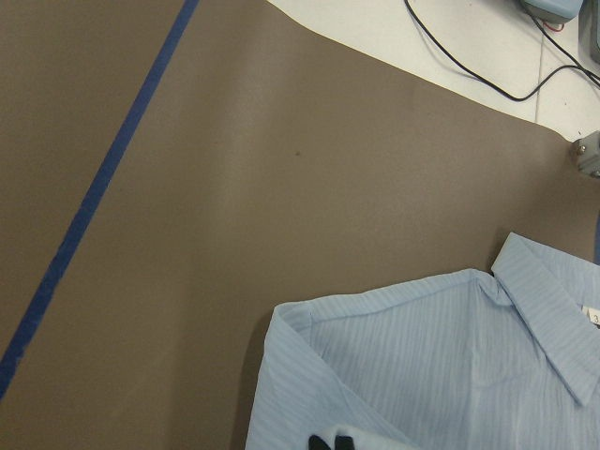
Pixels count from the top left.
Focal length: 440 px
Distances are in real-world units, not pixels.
As the crow flies, the point at <553, 277> to the point at <495, 235> is 5.8 cm.
Along the camera's viewing axis, the point at <495, 235> is 35.8 cm out.
The point at <526, 239> sits 36.2 cm from the camera.
The front-to-back separation from the point at <137, 201> back to the point at <578, 354> is 4.9 cm.
Seen from the camera, the point at <251, 332> lies at a depth of 28.5 cm.
